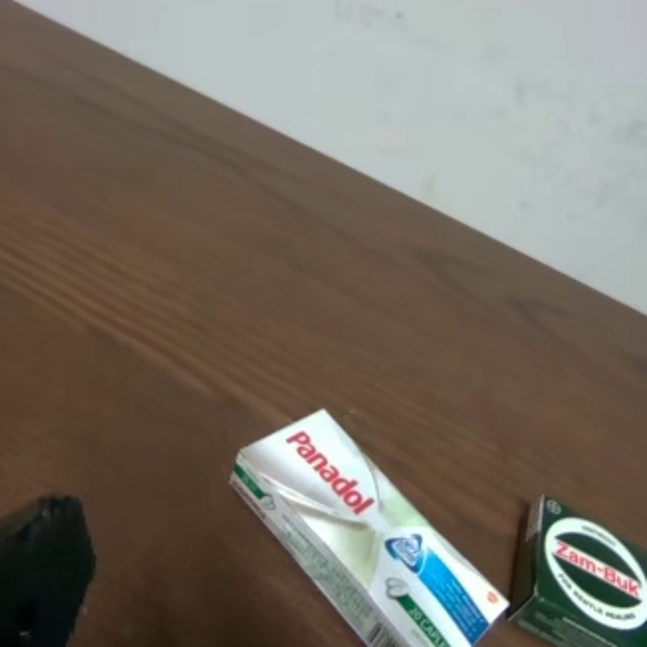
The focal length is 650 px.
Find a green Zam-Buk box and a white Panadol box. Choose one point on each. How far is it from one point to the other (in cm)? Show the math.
Green Zam-Buk box: at (584, 604), depth ~ 28.0 cm
White Panadol box: at (417, 602), depth ~ 24.5 cm
Difference across the image ~ 7.7 cm
Depth difference = 28.0 - 24.5 = 3.5 cm
Distance = sqrt(difference across the image**2 + depth difference**2) = sqrt(7.7**2 + 3.5**2) = 8.5 cm
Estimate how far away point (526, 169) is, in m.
0.57
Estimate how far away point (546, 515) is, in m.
0.32
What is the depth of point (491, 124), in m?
0.56
